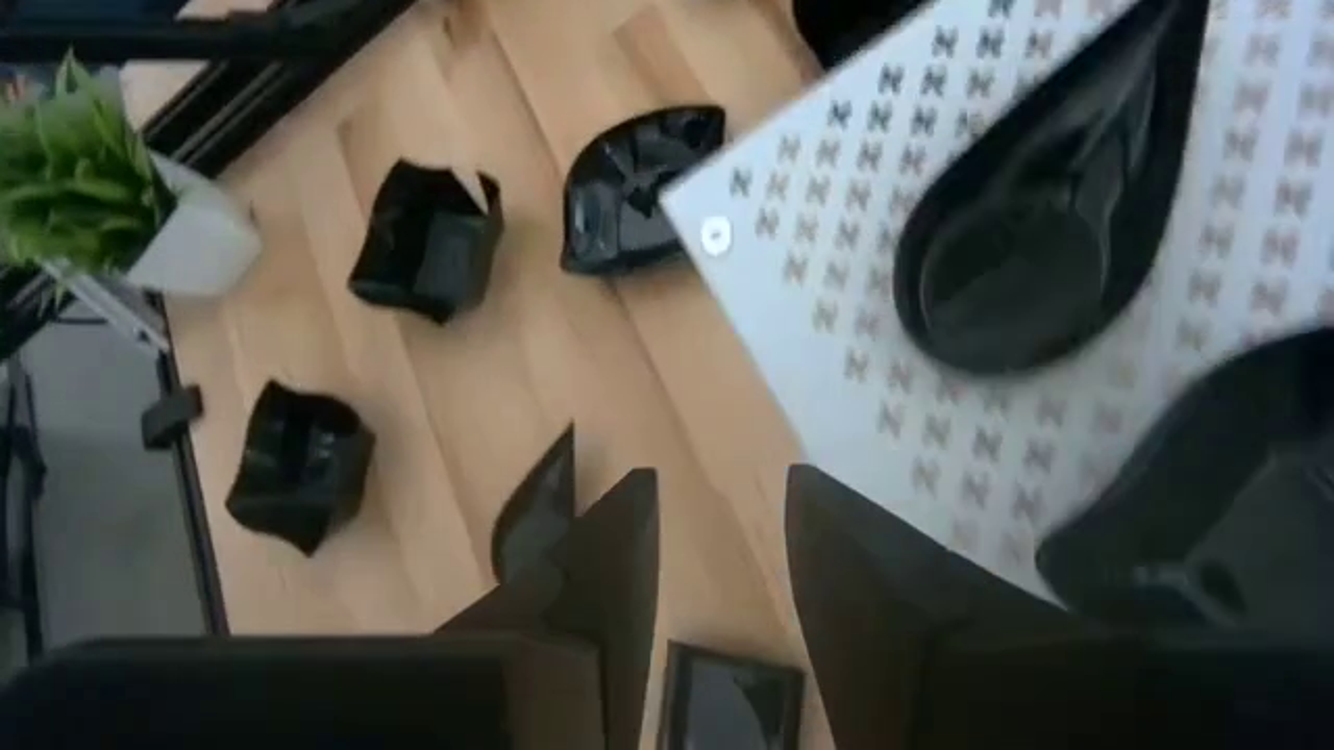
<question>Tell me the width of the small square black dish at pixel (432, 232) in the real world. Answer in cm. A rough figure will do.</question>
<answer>about 7 centimetres</answer>
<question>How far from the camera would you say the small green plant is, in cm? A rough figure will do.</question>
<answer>about 38 centimetres</answer>
